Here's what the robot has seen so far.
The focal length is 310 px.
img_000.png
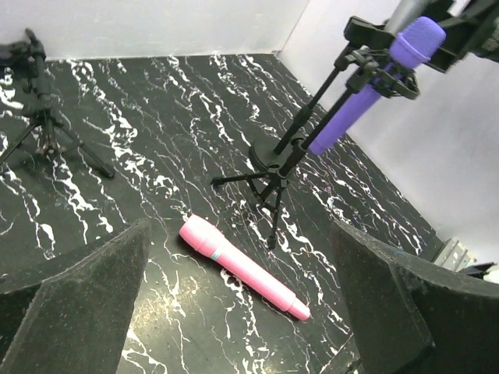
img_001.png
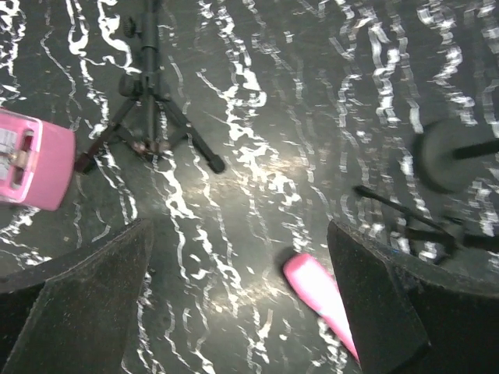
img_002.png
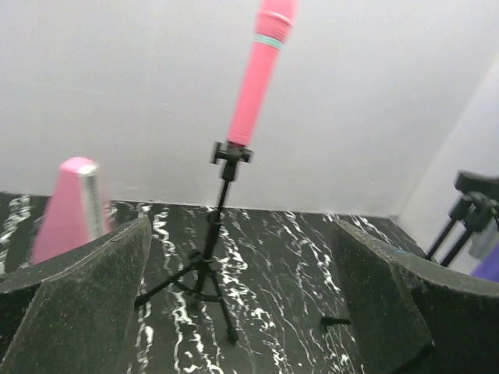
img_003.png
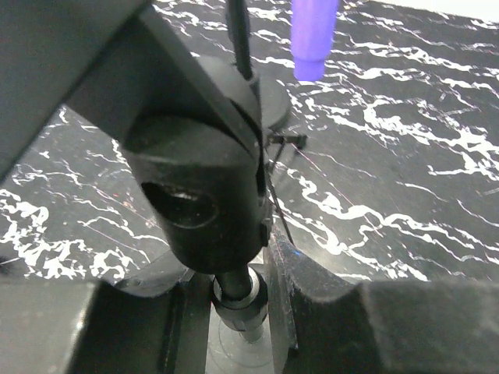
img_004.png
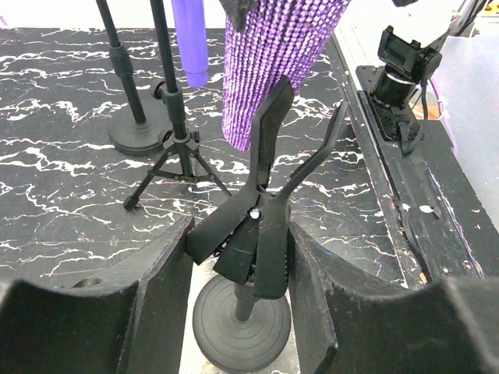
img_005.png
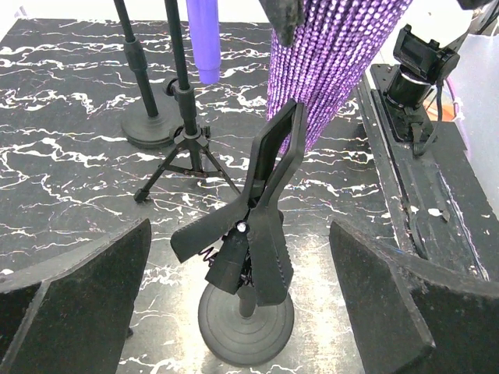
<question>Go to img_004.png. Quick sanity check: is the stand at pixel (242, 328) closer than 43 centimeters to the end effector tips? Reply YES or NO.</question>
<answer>YES</answer>
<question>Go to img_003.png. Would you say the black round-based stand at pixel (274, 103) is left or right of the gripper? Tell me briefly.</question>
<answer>From what I can see, right.</answer>
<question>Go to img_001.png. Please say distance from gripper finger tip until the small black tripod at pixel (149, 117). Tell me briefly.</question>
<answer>Something like 21.3 centimeters.</answer>
